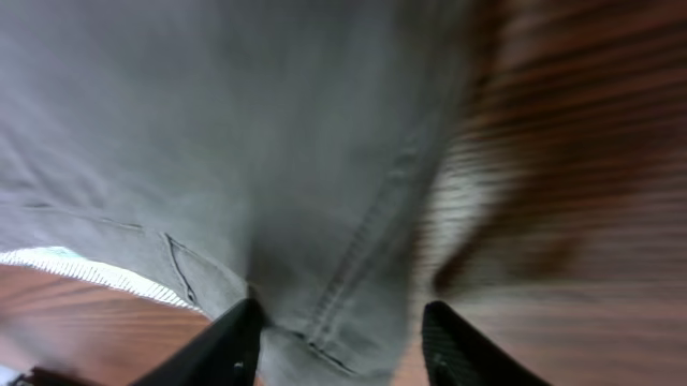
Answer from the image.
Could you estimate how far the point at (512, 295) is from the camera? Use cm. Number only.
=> 8.8
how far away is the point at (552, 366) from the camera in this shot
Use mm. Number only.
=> 98
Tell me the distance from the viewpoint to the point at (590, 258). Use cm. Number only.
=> 7.3
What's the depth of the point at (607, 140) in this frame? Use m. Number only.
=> 0.058
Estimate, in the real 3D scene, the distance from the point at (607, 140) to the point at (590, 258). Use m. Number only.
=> 0.028
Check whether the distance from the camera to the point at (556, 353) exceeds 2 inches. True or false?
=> True
